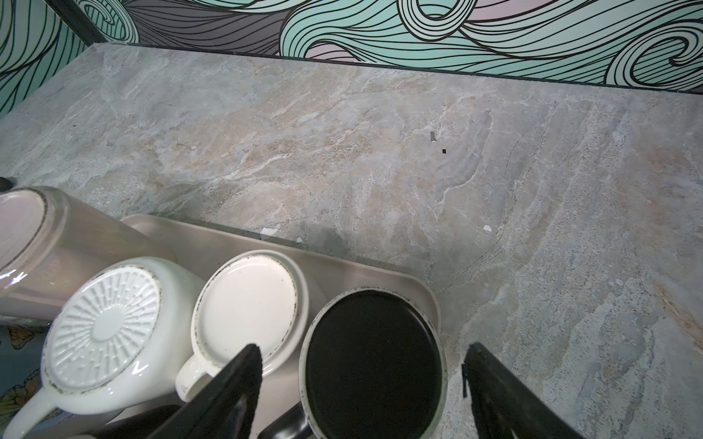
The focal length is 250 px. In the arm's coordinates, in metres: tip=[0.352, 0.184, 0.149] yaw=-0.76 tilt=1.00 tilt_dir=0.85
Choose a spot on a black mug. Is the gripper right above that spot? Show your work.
Black mug: at (372, 365)
Where the gripper would land: (364, 361)
Gap right in the picture ~ 0.005 m
Gap up in the picture ~ -0.002 m
Picture right, in the arm's axes = (cos(yaw), sin(yaw)) = (cos(-0.76), sin(-0.76)) = (0.725, -0.689)
Picture up, in the arm's axes = (-sin(yaw), cos(yaw)) = (0.689, 0.725)
Move = gap right * picture right + gap up * picture up = 0.005 * (0.725, -0.689) + (-0.002) * (0.689, 0.725) = (0.002, -0.005) m
Target = tip + move = (0.352, 0.184) + (0.002, -0.005) = (0.354, 0.179) m
Length of the move = sqrt(0.002**2 + (-0.005)**2) = 0.005 m
Lined up (within 0.02 m)? 0.005 < 0.02, so yes
